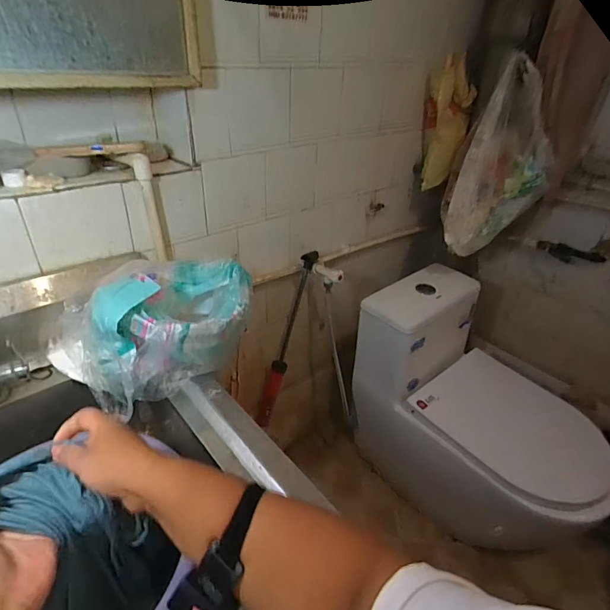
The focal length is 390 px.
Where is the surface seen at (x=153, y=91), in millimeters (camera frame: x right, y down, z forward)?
(-297, -419, 769)

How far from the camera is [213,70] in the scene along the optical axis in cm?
69.4

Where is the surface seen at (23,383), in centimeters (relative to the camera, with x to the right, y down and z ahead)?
(-43.4, 12.1, 60.4)

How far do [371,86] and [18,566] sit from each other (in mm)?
1049

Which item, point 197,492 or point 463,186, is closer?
point 197,492

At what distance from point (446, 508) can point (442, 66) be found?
1.30 m

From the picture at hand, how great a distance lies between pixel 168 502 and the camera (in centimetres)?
34.5

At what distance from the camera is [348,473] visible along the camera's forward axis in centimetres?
132.2

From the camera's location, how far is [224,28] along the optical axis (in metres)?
0.67

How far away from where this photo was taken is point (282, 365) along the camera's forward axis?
1.08 m

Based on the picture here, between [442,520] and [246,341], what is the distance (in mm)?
879

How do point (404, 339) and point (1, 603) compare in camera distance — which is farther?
point (404, 339)

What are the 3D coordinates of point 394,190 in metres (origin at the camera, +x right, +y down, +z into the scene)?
(0.270, -0.346, 1.185)

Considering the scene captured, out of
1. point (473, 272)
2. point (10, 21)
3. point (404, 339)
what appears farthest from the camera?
point (473, 272)

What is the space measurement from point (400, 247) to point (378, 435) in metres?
0.70

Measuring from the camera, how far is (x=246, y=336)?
3.434ft

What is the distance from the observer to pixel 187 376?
0.62 meters

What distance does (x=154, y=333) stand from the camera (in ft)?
1.83

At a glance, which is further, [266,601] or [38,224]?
[38,224]

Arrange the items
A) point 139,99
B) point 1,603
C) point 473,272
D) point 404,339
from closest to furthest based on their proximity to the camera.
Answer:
point 1,603 < point 139,99 < point 404,339 < point 473,272

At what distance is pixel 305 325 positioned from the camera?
3.980ft

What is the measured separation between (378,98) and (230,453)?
91.0 centimetres

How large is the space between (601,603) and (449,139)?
4.522ft
